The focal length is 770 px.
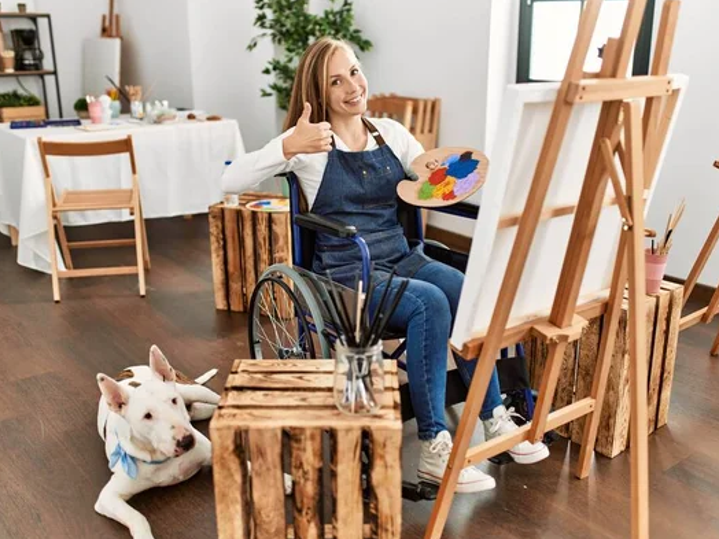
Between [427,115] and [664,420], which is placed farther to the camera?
[427,115]

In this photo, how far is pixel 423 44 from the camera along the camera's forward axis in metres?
4.47

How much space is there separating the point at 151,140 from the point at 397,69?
152 cm

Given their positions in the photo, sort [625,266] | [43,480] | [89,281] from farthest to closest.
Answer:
[89,281]
[43,480]
[625,266]

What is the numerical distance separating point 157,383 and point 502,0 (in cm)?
295

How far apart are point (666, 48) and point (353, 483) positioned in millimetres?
1131

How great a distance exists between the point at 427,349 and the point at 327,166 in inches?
24.7

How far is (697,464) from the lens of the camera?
225 centimetres

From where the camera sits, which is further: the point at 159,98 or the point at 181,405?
the point at 159,98

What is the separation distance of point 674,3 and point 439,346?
37.9 inches

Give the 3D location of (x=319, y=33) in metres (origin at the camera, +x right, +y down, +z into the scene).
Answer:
(-0.25, -1.43, 4.68)

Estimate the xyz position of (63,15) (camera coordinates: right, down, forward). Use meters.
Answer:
(-2.41, -2.07, 6.33)

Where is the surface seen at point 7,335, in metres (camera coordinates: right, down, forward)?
(-1.49, 0.28, 3.28)

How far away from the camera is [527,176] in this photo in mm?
1549

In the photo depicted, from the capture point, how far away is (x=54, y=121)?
4636 millimetres

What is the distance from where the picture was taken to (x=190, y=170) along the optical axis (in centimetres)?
469

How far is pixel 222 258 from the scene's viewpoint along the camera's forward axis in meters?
3.42

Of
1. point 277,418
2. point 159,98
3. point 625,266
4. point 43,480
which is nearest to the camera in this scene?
point 277,418

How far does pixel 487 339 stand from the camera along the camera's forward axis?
1.64 m

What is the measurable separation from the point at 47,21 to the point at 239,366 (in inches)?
214

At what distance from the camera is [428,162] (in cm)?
227

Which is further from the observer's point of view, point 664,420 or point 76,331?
point 76,331

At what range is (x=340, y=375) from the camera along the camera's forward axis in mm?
1551
